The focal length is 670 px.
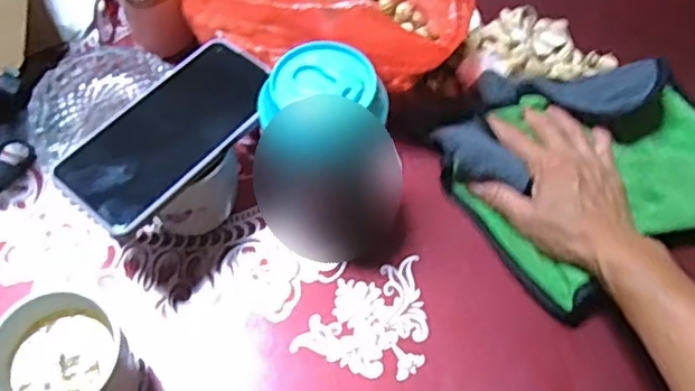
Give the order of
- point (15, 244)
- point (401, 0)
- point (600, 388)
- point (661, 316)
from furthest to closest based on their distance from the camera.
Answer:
point (401, 0)
point (15, 244)
point (600, 388)
point (661, 316)

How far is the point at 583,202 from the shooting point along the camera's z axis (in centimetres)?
48.2

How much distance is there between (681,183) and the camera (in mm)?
529

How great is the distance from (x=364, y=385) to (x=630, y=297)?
0.183 metres

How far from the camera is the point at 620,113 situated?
1.780 feet

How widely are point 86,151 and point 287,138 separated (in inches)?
5.50

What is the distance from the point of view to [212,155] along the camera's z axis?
1.473 ft

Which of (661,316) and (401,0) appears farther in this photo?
(401,0)

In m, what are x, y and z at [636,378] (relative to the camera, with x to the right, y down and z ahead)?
(0.195, 0.123, 0.466)

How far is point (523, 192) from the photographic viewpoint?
513mm

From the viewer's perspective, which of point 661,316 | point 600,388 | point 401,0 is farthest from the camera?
point 401,0

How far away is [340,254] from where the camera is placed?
1.640 feet

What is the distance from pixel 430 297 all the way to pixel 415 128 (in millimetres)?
143

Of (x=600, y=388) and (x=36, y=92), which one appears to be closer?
(x=600, y=388)

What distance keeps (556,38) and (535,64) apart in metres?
0.032

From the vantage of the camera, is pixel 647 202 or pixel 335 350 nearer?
pixel 335 350

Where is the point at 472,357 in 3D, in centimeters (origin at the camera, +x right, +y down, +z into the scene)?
(8.7, 11.4, 47.7)

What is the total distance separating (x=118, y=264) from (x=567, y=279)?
331 millimetres

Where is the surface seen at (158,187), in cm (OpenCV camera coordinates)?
(-12.5, -0.5, 43.7)

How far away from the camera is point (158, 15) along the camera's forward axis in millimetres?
579

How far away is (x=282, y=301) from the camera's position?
0.491 metres

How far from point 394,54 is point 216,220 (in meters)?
0.187

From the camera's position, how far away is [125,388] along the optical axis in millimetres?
426
